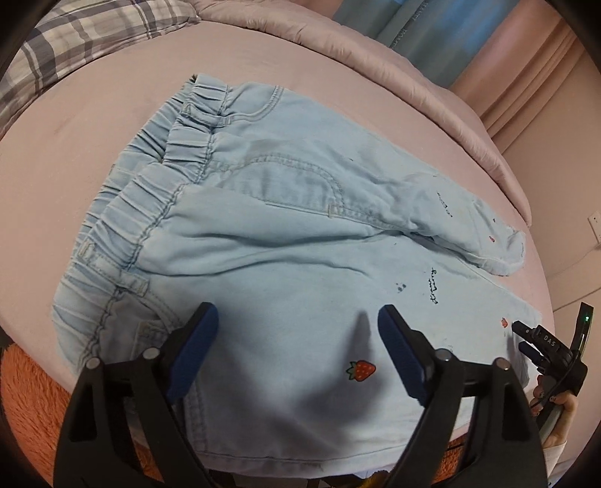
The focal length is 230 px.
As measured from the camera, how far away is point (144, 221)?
0.094 meters

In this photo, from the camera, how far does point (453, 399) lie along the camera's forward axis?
4.3cm

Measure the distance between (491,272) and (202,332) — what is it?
35.9cm

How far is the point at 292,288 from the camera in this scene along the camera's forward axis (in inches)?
4.84

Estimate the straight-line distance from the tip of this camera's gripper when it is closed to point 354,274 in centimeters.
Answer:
4.2

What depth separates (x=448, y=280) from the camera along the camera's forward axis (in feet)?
0.622

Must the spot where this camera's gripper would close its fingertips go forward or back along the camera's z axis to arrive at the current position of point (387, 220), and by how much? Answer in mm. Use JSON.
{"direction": "forward", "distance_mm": 24}

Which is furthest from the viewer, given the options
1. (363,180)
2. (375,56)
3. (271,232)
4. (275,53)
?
(375,56)

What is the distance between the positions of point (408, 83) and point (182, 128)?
2.115ft

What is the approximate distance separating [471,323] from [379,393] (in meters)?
0.149

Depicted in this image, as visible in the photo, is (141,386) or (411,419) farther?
(411,419)

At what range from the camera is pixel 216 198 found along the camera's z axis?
0.361 ft

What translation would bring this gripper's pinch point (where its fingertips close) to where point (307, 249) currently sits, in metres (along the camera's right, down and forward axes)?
(0.004, -0.032, 0.005)

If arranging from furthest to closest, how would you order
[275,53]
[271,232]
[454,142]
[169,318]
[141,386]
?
[454,142], [275,53], [271,232], [169,318], [141,386]

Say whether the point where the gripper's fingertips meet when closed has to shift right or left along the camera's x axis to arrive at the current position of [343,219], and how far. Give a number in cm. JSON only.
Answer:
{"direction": "right", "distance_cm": 2.7}

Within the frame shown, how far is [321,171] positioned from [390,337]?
104mm

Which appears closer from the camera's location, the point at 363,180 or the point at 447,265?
the point at 363,180

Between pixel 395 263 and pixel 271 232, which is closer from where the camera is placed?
pixel 271 232

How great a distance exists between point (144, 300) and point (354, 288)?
120 millimetres

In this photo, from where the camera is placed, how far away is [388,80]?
48.1 cm

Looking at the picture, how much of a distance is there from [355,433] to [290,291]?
0.306 ft

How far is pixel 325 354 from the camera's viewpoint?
11.1 cm

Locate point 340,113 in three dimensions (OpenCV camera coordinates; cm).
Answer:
(5.5, -18.1, 27.5)

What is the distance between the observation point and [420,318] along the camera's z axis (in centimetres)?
15.6

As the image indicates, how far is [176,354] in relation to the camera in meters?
0.064

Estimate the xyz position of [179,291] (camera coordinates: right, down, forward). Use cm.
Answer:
(-5.8, 2.2, 9.8)

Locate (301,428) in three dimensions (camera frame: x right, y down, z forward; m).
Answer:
(0.000, 0.091, 0.087)
